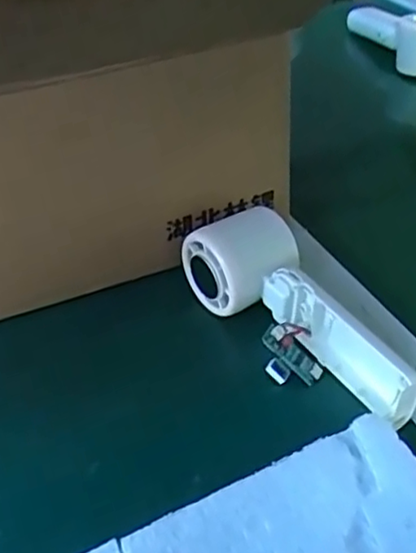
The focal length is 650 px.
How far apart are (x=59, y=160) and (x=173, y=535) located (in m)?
0.202

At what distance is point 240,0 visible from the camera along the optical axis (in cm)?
30.1

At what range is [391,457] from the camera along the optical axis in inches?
12.35

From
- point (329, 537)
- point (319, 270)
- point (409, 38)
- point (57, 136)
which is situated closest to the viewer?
point (329, 537)

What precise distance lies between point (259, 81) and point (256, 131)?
1.33 inches

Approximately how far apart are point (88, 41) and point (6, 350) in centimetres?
20.8

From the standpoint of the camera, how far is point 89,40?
0.289m

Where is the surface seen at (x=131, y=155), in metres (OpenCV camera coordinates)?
(-0.044, -0.070, 0.378)

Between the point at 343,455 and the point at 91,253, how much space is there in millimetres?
198

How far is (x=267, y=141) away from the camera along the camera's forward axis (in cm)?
40.8

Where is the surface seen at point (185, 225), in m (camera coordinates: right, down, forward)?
(-0.015, -0.033, 0.419)

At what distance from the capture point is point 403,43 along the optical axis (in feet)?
2.257

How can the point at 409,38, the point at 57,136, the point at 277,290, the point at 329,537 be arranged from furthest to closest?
1. the point at 409,38
2. the point at 277,290
3. the point at 57,136
4. the point at 329,537

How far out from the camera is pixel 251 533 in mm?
295

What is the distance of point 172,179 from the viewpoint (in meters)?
0.401

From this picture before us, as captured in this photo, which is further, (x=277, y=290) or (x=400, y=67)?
(x=400, y=67)

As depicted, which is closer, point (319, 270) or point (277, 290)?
point (277, 290)

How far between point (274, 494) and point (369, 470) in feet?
0.153

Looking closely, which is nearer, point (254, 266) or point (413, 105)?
point (254, 266)

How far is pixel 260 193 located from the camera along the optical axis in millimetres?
432

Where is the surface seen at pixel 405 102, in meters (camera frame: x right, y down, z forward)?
(0.227, -0.201, 0.729)

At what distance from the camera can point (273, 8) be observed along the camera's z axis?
0.325m

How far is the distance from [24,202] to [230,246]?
123mm
